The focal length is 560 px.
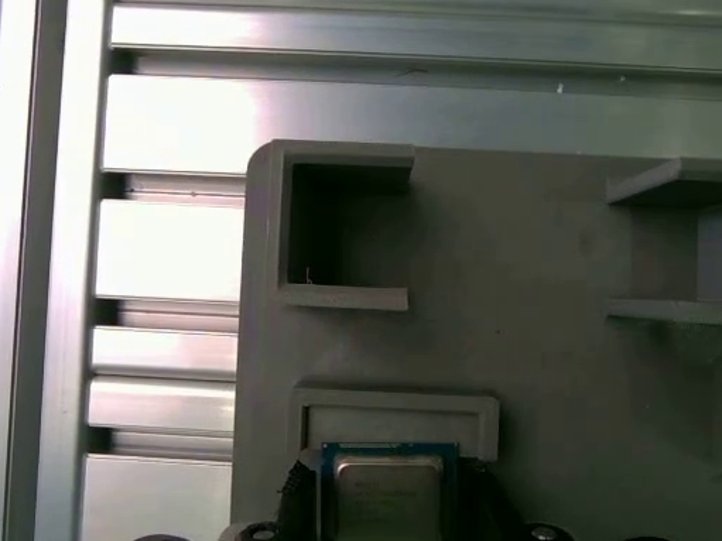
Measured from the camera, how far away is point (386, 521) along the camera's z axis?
0.489 ft

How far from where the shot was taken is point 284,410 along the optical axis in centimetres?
16.4

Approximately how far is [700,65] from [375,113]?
0.339ft

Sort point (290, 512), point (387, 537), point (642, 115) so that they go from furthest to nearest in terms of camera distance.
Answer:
1. point (642, 115)
2. point (387, 537)
3. point (290, 512)

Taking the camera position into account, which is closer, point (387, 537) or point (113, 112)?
point (387, 537)

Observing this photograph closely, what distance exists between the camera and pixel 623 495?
0.536 ft

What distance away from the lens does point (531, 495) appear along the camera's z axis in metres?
0.164

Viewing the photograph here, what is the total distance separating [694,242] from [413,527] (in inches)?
4.57

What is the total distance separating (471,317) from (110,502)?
0.411 feet

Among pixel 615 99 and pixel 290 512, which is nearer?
pixel 290 512

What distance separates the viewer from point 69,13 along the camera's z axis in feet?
0.581

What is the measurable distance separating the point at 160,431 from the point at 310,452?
2.04 inches

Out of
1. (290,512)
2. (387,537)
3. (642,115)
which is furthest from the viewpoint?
(642,115)

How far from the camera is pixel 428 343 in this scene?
16.5 cm

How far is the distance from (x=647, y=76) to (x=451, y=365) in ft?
0.362

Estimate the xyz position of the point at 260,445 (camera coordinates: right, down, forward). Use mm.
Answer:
(-29, 51, 164)

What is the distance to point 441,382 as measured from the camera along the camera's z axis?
0.165 m

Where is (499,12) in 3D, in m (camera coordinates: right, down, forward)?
(0.044, -0.082, 0.175)

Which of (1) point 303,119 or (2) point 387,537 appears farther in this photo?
(1) point 303,119

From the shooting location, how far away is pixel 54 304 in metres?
0.175

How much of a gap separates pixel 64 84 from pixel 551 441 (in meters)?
0.187

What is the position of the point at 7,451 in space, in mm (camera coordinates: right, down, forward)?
(-111, 57, 173)

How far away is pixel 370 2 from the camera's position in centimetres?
17.6
